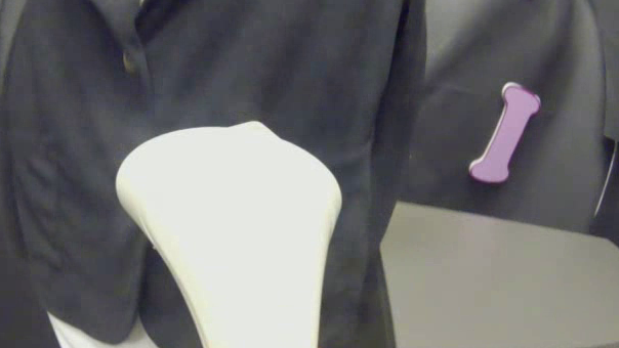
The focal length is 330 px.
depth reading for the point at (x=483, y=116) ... 71.2 cm
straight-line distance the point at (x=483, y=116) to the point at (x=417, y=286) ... 62.5 cm
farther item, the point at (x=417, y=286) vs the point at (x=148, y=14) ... the point at (x=417, y=286)
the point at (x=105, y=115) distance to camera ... 22.5 cm
